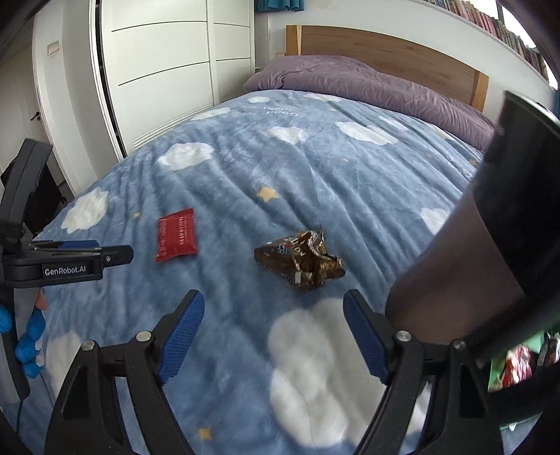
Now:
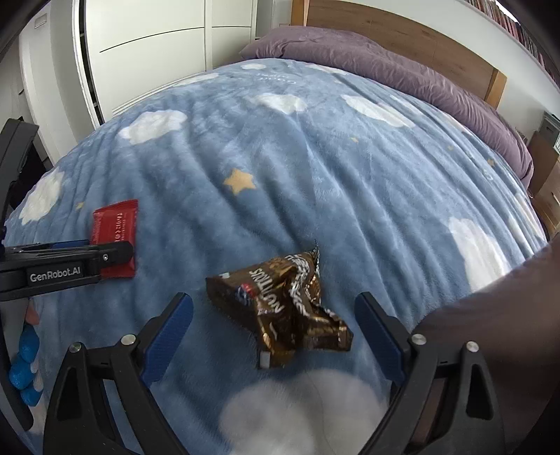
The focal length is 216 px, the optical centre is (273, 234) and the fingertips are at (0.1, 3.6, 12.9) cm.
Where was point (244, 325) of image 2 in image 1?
[281, 271]
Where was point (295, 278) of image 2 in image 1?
[310, 237]
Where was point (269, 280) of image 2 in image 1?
[296, 238]
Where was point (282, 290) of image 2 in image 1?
[303, 245]
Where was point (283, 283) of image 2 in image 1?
[304, 241]
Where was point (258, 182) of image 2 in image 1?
[279, 194]
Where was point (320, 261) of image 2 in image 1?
[324, 236]
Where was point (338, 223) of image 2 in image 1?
[334, 215]
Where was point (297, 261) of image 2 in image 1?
[311, 231]
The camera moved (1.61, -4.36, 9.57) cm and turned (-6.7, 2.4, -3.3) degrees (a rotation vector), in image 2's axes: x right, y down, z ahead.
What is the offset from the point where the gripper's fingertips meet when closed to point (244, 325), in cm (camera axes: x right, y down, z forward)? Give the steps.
Match in image 1: (281, 271)
Lens distortion: too large to triangulate
Estimated depth ≈ 12.1 cm
Right of the camera ≈ -1.8 cm
Down from the camera ≈ 5.5 cm
From the fingertips = (right, down, depth) − fingertips = (-1.8, 5.5, 12.1) − (0.1, 3.6, 12.9) = (-1.9, 1.9, -0.8) cm
Between the fingers? maybe
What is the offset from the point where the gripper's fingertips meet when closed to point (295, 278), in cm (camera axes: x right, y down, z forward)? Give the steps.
Match in image 1: (310, 237)
Lens distortion: small
Without the rotation = (310, 237) rotated by (6.7, -2.4, 3.3) degrees = (301, 214)
Parallax in y = 214 − 278 = -64 px
Pixels from centre = 214 − 234 = -20 px
Depth = (focal length × move down − pixels from centre × move ahead) / parallax = (216 × (-4.36) − (-20) × 9.57) / (-64) = (-941.76 − (-191.4)) / (-64) = -750.36 / (-64) = 11.7 cm
Right of the camera = (x − centre x) × depth / focal length = (295 − 273) × 11.7 / 216 = 1.2 cm
Down from the camera = (y − centre y) × depth / focal length = (278 − 234) × 11.7 / 216 = 2.4 cm
From the fingertips = (right, down, depth) − fingertips = (1.2, 2.4, 11.7) − (0.1, 3.6, 12.9) = (1.1, -1.2, -1.2) cm
Between the fingers? maybe
